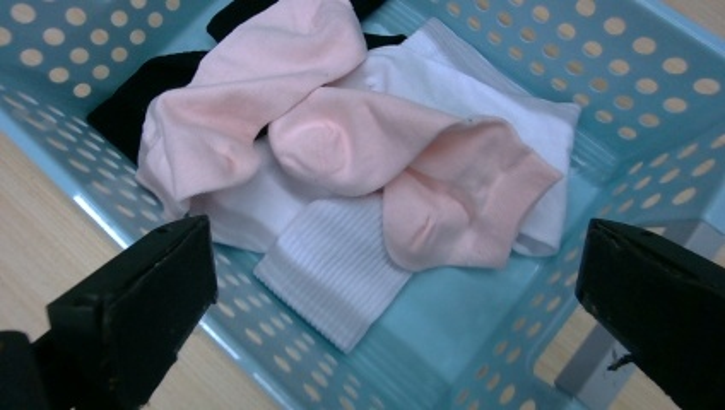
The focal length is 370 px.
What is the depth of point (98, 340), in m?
0.053
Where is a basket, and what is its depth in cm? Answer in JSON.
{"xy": [613, 55], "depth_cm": 17.2}
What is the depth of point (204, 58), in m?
0.211
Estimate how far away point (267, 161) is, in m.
0.209
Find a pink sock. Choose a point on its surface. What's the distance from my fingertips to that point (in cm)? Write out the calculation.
Where the fingertips would meet: pixel (391, 226), depth ≈ 11.2 cm
Pink sock: pixel (464, 193), depth ≈ 19.0 cm
Ahead = object depth - fingertip depth = 19.0 - 11.2 = 7.8 cm
Right of the fingertips ≈ 4.3 cm
Down from the fingertips ≈ -1.2 cm
Total distance = √(ahead² + right² + down²) = √(7.8² + 4.3² + (-1.2)²) = 9.0 cm
